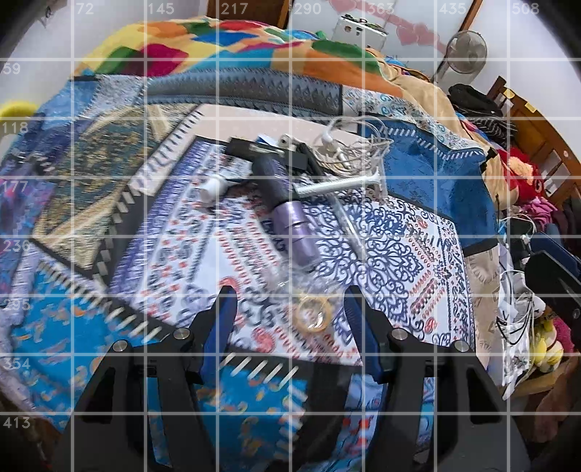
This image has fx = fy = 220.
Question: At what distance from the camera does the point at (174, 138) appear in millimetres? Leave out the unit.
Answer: 191

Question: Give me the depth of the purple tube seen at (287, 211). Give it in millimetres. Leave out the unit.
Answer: 146

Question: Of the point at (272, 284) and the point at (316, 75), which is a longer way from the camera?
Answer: point at (316, 75)

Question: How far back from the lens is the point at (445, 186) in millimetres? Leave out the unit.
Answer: 309

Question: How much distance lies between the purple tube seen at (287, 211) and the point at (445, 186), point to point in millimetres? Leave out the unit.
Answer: 320

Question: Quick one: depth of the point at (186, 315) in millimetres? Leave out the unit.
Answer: 121

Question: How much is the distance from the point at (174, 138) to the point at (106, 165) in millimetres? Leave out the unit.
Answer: 81

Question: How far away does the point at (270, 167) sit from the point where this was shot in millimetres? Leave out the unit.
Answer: 152

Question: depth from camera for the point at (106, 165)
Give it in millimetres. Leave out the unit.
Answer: 163

